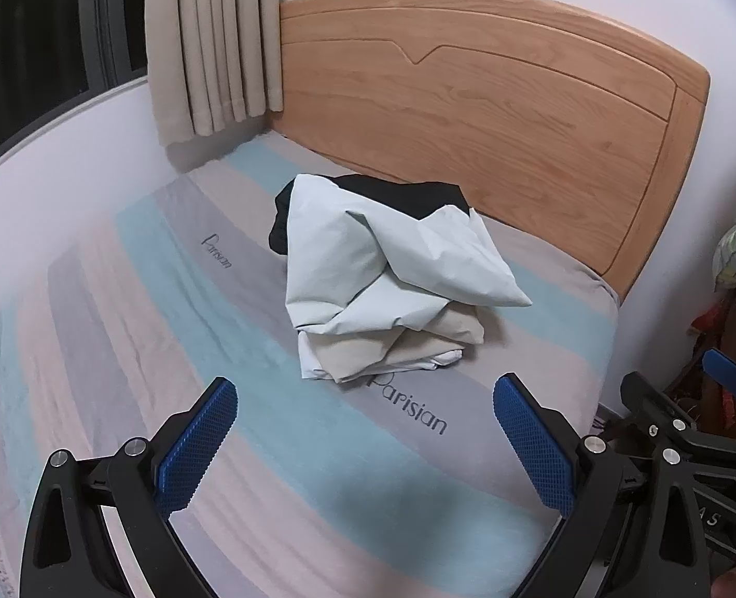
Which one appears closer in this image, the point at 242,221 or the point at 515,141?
the point at 515,141

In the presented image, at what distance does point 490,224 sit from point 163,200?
3.014ft

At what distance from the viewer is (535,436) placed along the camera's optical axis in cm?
8.0

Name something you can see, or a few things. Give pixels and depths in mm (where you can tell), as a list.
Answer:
- wooden headboard [496,125]: 574 mm
- dark window [39,42]
- striped bed [169,317]: 550 mm
- curtain [210,42]: 624 mm

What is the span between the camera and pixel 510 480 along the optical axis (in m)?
0.34

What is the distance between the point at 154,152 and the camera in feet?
2.62

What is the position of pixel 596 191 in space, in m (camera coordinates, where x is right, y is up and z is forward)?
(0.464, 0.216, 0.502)

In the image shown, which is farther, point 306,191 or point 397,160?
point 397,160

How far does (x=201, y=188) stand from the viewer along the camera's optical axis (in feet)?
2.75

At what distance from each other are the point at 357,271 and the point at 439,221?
0.601ft

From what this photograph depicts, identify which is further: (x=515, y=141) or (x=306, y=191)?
(x=515, y=141)

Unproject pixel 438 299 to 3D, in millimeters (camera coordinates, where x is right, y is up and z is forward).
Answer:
(79, 0, 352)

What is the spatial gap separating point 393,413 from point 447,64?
2.298 ft

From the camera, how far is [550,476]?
69mm

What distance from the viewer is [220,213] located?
763 millimetres

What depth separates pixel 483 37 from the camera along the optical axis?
1.526 ft

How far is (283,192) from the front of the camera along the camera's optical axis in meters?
0.45

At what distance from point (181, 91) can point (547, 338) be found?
3.640 feet
